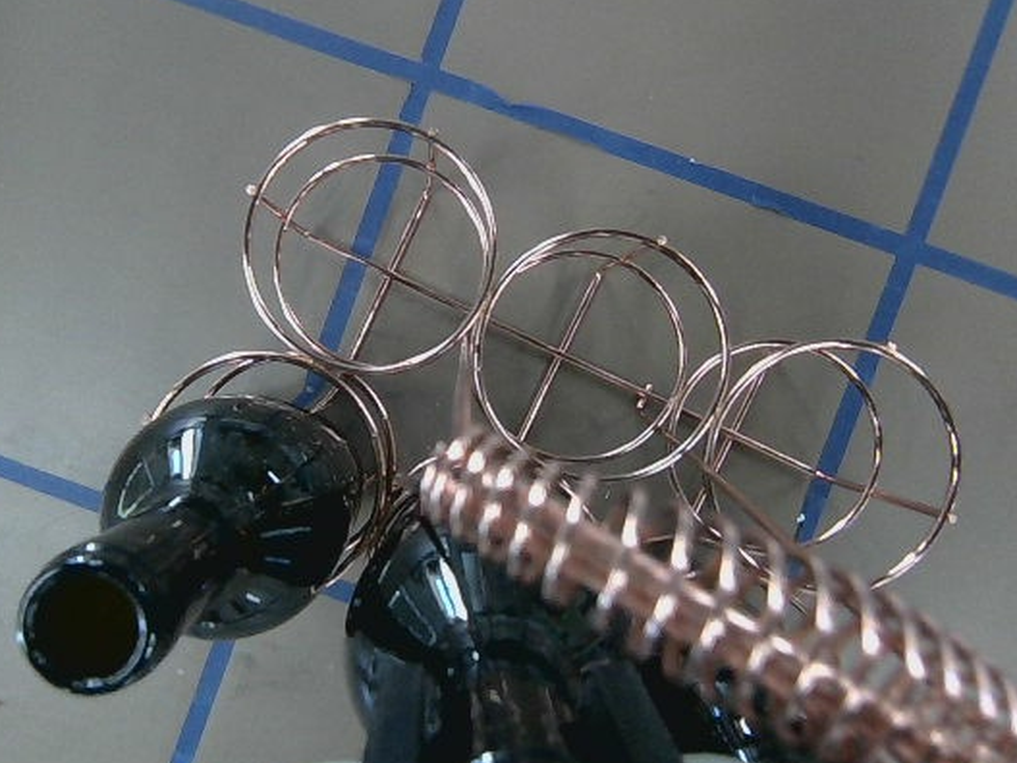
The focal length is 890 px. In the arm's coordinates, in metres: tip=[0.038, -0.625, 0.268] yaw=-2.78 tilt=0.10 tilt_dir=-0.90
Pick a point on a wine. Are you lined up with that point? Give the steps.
Wine: pixel (446, 611)
Spot straight below the gripper: (508, 720)
Error right in the image ≈ -0.012 m
Error up in the image ≈ 0.011 m
Image right, in the arm's axes = (cos(yaw), sin(yaw)) = (cos(-2.78), sin(-2.78)) = (-0.935, -0.354)
Image up, in the arm's axes = (-sin(yaw), cos(yaw)) = (0.354, -0.935)
Move = error right × image right + error up × image up = -0.012 × (-0.935, -0.354) + 0.011 × (0.354, -0.935) = (0.015, -0.006) m
Target = tip + move = (0.038, -0.625) + (0.015, -0.006) = (0.053, -0.631) m
Length of the move = √(0.015² + (-0.006)²) = 0.016 m
Lined up (within 0.02 m)? 0.016 < 0.02, so yes
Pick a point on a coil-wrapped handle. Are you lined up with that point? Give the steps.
Coil-wrapped handle: pixel (726, 644)
Spot straight below the gripper: (508, 720)
Error right in the image ≈ 0.039 m
Error up in the image ≈ 0.013 m
Image right, in the arm's axes = (cos(yaw), sin(yaw)) = (cos(-2.78), sin(-2.78)) = (-0.935, -0.354)
Image up, in the arm's axes = (-sin(yaw), cos(yaw)) = (0.354, -0.935)
Move = error right × image right + error up × image up = 0.039 × (-0.935, -0.354) + 0.013 × (0.354, -0.935) = (-0.032, -0.026) m
Target = tip + move = (0.038, -0.625) + (-0.032, -0.026) = (0.006, -0.651) m
Length of the move = √((-0.032)² + (-0.026)²) = 0.041 m
Lined up (within 0.02 m)? 0.041 ≥ 0.02, so no
